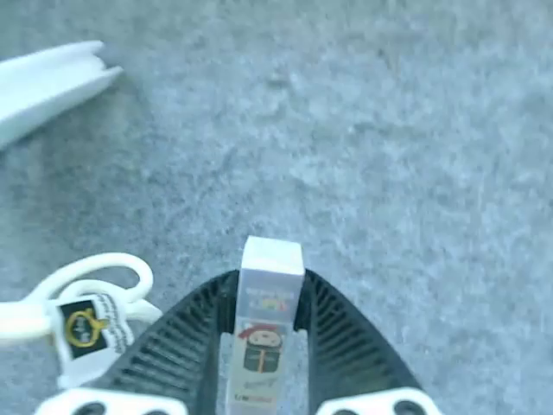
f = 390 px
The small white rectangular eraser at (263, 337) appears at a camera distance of 0.119 meters.
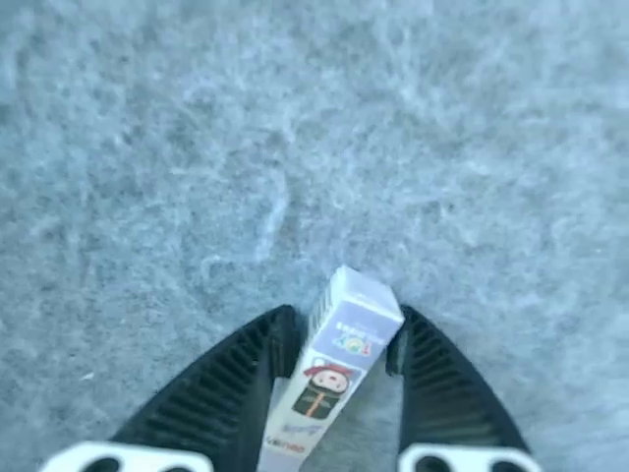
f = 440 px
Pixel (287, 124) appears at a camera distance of 0.098 meters.
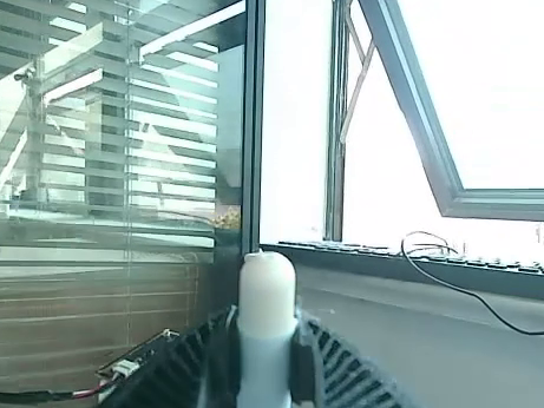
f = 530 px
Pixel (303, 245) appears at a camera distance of 0.679 meters.
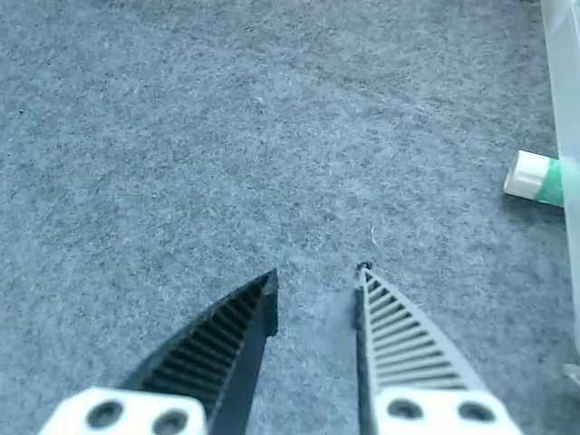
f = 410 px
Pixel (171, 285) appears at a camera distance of 0.208 meters.
